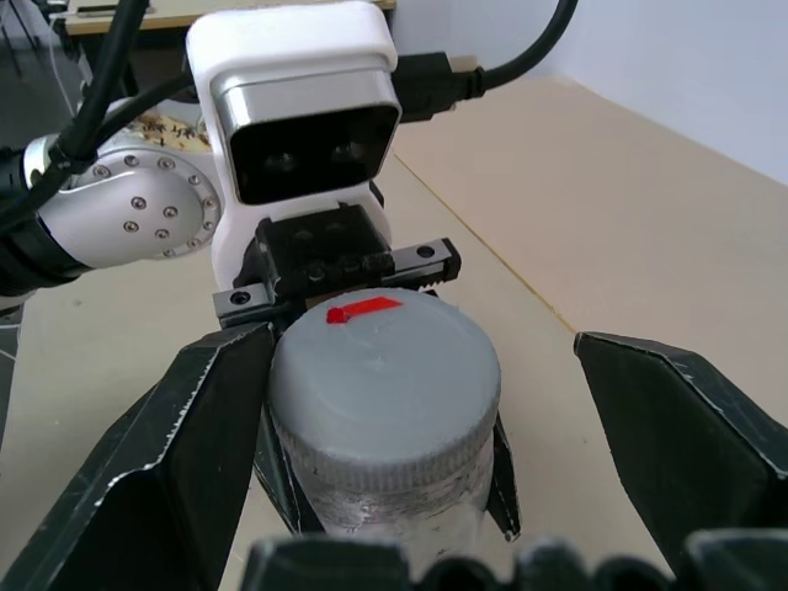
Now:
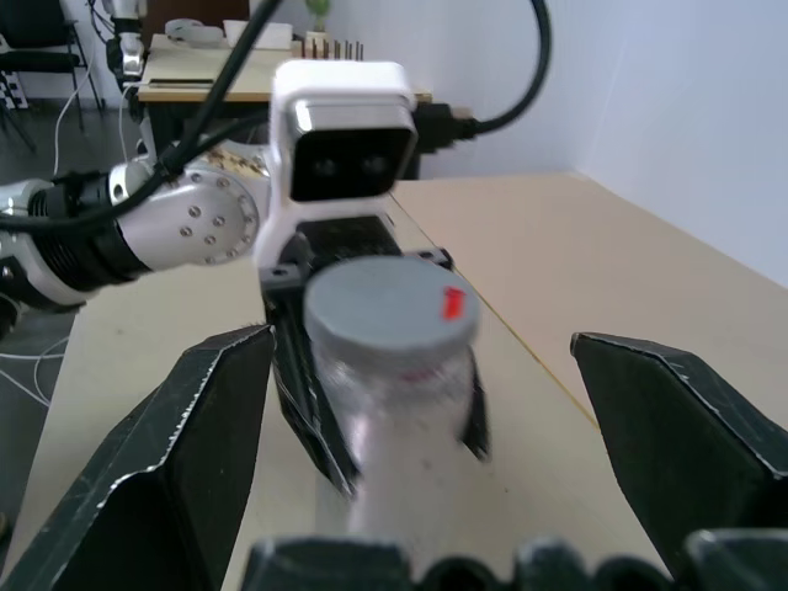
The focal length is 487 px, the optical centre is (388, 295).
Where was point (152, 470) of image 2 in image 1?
on the gripper
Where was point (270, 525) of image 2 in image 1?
[271, 519]
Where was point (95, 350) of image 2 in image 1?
[57, 342]
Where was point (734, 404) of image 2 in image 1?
on the gripper
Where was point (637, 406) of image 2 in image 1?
on the gripper
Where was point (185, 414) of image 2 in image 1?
on the gripper
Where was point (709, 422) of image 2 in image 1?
on the gripper
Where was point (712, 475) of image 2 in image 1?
on the gripper
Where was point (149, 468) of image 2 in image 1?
on the gripper
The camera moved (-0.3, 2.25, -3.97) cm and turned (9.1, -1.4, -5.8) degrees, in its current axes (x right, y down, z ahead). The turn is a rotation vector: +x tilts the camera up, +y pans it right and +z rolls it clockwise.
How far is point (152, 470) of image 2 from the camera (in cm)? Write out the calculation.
Match in image 1: it moves with the camera, so can't triangulate
Estimated depth ≈ 5.7 cm
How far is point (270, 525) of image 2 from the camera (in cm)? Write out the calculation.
Match in image 1: (271, 519)
Lens distortion: small
Without the rotation = (271, 519) rotated by (-9.1, 1.4, 5.8) degrees = (246, 605)
Shift in y = 605 - 525 = 80 px
Pixels from centre = 605 - 295 = 310 px
Depth = (focal length · move down - pixels from centre · move ahead) / shift = (487 · 2.25 - 310 · (-3.97)) / 80 = (1095.75 - (-1230.7)) / 80 = 2326.45 / 80 = 29.1 cm
